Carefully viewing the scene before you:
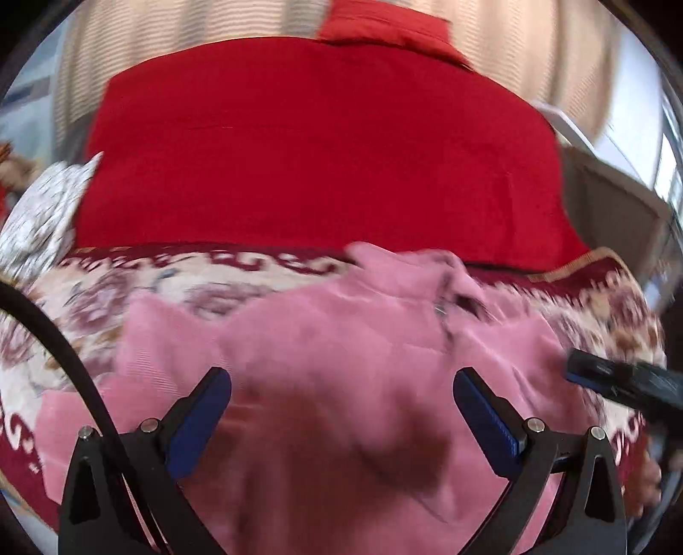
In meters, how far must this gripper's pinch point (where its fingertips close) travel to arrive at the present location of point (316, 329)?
0.10

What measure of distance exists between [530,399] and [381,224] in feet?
1.18

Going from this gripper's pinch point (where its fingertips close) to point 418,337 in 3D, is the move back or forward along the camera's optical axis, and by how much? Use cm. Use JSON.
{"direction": "forward", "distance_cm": 10.3}

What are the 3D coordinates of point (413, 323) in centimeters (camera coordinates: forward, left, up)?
(24.8, -7.2, -2.9)

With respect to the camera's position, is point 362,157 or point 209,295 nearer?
point 209,295

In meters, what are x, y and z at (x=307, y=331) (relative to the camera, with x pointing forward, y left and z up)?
(0.223, 0.028, -0.033)

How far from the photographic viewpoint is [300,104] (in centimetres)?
41.4

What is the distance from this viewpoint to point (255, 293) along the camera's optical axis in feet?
0.97

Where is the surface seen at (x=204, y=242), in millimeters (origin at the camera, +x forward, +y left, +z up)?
(405, 235, 89)

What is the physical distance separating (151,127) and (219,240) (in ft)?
1.15

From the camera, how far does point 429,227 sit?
0.46 m

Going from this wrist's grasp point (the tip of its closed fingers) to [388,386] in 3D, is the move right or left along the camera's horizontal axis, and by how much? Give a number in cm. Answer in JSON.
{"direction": "right", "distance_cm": 3.5}

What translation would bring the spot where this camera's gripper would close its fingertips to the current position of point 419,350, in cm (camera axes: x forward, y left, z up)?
(7.8, -6.6, -1.3)

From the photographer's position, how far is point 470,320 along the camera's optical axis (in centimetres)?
25.4

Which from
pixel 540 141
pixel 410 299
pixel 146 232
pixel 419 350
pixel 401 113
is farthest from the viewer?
pixel 540 141

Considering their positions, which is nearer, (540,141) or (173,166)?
(173,166)

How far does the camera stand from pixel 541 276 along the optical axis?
50.3cm

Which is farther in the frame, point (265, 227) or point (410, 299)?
point (265, 227)

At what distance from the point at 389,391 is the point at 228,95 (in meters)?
0.59

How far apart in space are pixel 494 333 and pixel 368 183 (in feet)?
1.09

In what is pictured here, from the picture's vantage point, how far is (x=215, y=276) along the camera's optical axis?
0.988 ft

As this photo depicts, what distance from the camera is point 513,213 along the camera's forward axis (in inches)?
18.54

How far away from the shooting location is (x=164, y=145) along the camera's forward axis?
15.15 inches

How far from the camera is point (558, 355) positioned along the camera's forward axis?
0.23 meters

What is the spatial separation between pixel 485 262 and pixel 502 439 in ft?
1.58

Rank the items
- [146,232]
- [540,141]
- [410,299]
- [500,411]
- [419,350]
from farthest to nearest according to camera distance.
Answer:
[540,141] > [146,232] > [410,299] > [419,350] > [500,411]

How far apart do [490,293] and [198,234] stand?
47.7 centimetres
